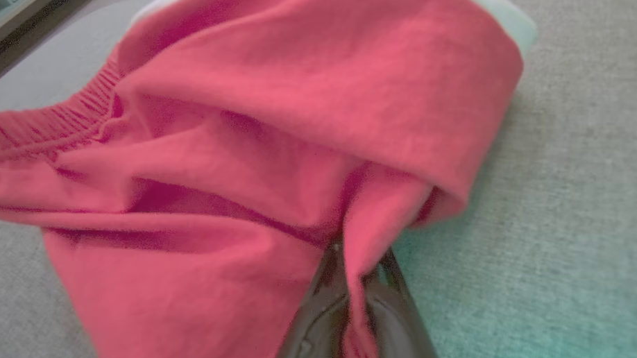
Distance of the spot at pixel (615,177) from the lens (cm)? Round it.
9 centimeters
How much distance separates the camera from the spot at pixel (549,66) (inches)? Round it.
5 inches
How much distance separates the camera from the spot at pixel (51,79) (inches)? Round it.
13 inches
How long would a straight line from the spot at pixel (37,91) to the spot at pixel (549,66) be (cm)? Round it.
38 centimeters
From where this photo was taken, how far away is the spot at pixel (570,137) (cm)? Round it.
10 centimeters
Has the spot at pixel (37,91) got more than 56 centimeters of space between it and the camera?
no
